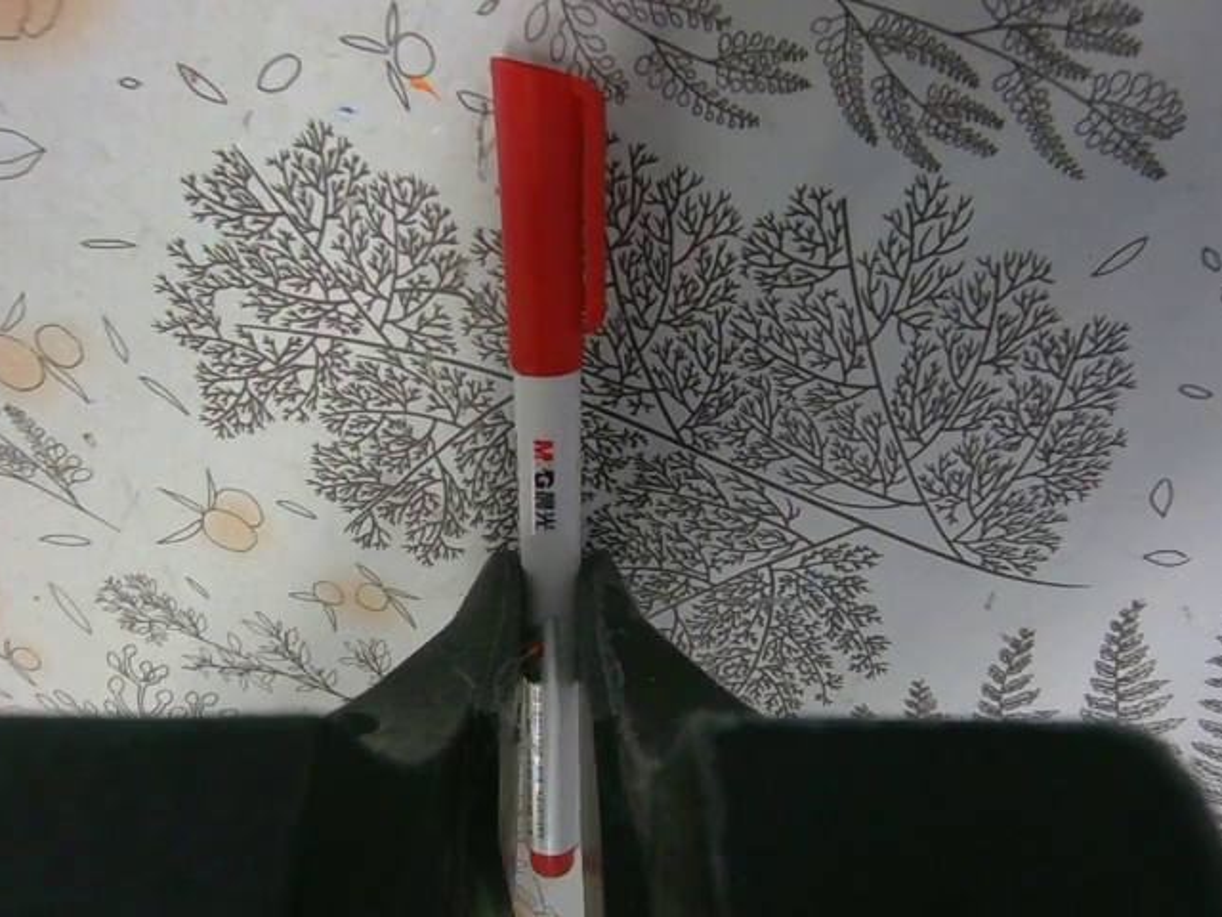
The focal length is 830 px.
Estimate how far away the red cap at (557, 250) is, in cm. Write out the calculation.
True span ≈ 4.1 cm
Endpoints: (546, 68), (565, 373)
Apparent span = √((565 − 546)² + (373 − 68)²) = 306 px
Distance = focal length × true span / apparent span = 830 × 4.1 / 306 = 11.1 cm
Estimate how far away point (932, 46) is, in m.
0.107
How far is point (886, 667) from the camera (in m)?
0.158
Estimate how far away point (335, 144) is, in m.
0.122
